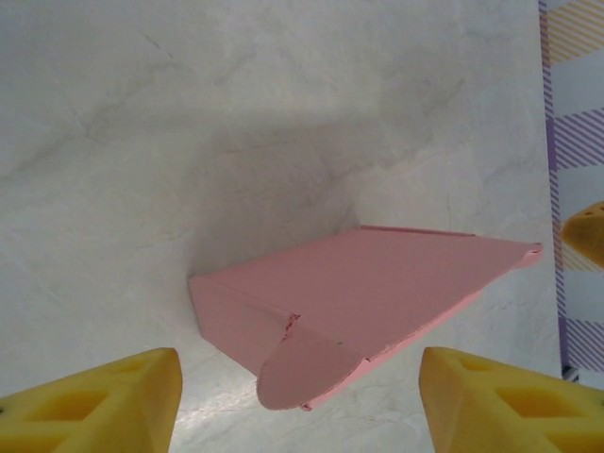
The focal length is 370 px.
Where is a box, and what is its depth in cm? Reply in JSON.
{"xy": [378, 283], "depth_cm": 18.0}
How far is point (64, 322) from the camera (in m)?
0.188
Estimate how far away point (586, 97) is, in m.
0.583
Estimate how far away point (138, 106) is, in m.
0.210
